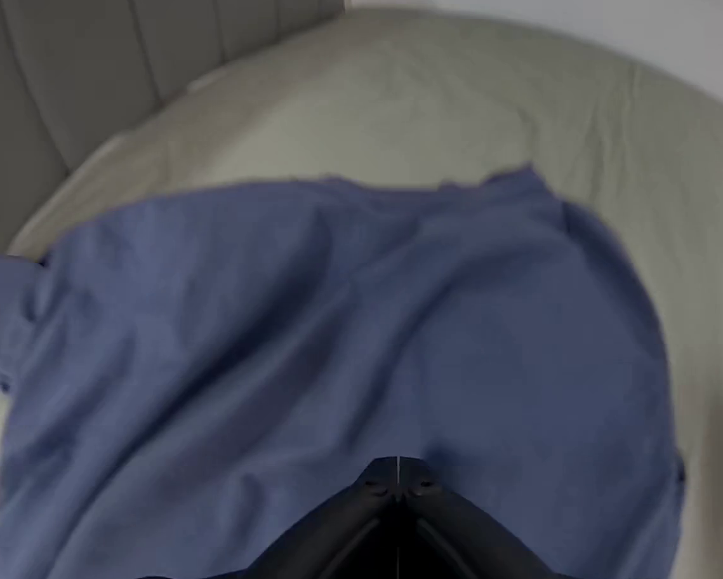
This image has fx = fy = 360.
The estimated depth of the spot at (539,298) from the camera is 0.165 m.
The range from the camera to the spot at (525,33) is 0.557 m.
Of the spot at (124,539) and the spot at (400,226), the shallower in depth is the spot at (124,539).
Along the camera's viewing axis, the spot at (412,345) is 0.162 m out.
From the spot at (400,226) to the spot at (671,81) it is 0.792 m.
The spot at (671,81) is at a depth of 0.479 m.
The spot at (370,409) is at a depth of 0.147 m.
